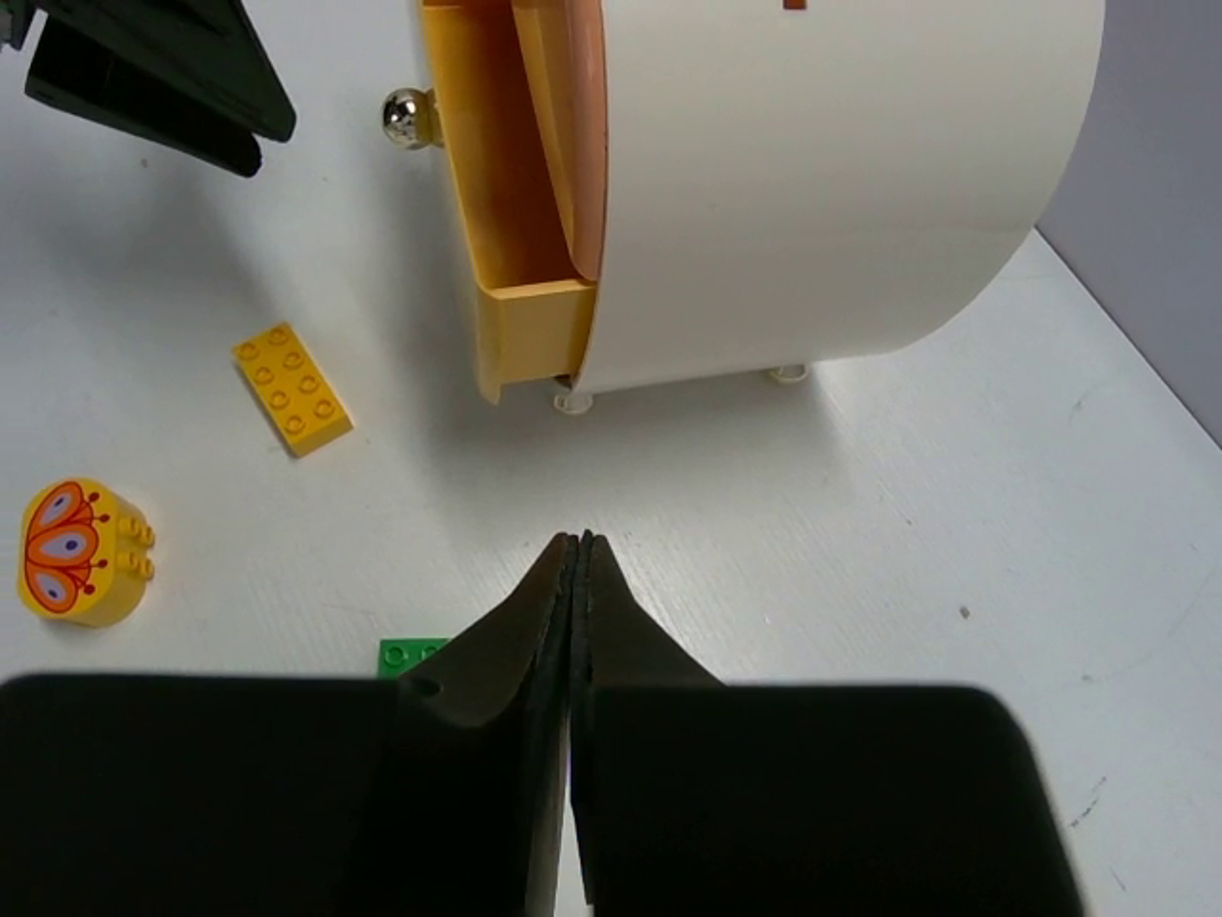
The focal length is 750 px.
If you ran np.fliplr on the photo, which side would the small green brick seen at x=396, y=654 appear on, right or left?
right
After a quarter turn clockwise of the image, which of the yellow-orange lego seen at x=281, y=373 or the small green brick seen at x=396, y=654 lies closer to the right edge?
the yellow-orange lego
